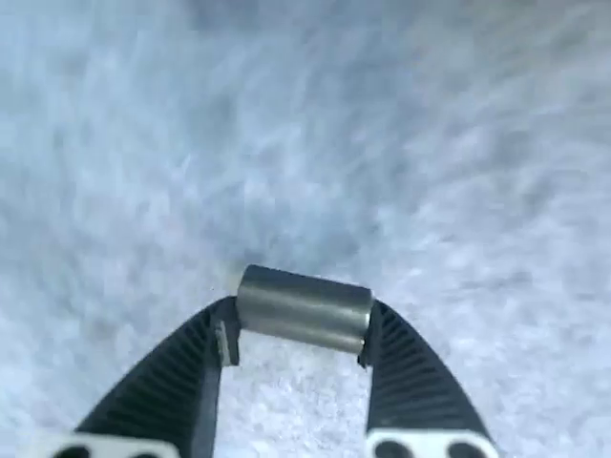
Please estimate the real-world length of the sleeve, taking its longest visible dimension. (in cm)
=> 3.6 centimetres
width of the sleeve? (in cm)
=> 1.8 centimetres
